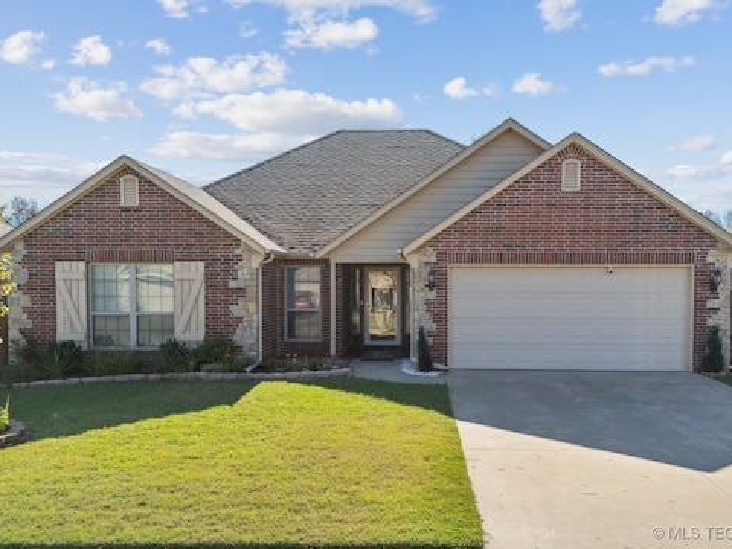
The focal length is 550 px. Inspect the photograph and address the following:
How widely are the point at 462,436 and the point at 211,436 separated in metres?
3.10

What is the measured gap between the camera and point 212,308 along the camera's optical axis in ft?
37.6

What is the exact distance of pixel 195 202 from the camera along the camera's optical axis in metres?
11.3

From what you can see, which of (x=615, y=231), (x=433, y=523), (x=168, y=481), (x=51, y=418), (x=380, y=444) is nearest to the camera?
(x=433, y=523)

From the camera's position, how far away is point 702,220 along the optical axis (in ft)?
34.6

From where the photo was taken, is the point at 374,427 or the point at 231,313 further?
the point at 231,313

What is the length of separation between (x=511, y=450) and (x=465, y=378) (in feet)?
13.3

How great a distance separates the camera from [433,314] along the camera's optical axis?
11307 millimetres

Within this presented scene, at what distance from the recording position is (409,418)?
7.63m

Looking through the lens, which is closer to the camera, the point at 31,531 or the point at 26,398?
the point at 31,531

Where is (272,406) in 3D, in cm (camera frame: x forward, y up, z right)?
(836, -196, -139)

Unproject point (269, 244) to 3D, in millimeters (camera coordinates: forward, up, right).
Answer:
(12127, 643, -2079)

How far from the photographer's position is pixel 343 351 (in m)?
13.2

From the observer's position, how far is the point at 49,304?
11.6 m

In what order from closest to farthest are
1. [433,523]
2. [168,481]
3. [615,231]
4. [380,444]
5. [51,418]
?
[433,523] < [168,481] < [380,444] < [51,418] < [615,231]

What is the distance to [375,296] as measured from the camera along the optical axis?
14554mm

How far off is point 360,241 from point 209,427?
639cm

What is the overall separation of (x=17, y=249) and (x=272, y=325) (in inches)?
209

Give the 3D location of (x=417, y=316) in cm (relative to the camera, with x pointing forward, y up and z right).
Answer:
(1138, -86, 106)

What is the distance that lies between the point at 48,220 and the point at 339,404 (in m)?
7.42

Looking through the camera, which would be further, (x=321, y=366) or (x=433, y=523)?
(x=321, y=366)

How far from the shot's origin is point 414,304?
11.4 meters

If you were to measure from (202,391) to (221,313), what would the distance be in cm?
233
